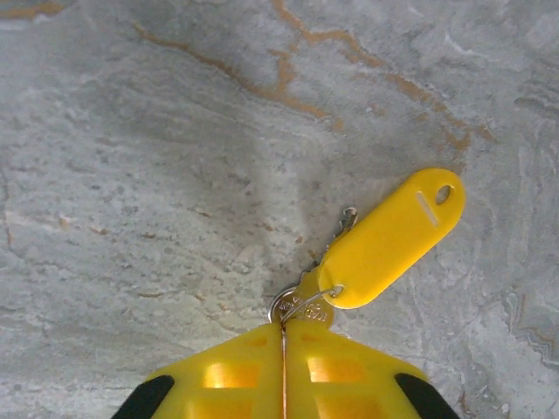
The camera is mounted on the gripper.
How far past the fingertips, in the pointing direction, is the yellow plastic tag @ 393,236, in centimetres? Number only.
1.0
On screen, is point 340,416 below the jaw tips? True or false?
True.
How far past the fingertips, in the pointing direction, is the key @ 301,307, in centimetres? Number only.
0.6
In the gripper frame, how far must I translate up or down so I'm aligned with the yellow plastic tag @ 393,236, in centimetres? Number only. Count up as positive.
2.7
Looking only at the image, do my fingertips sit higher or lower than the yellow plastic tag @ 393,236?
Lower.
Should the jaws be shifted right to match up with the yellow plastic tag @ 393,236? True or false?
True.
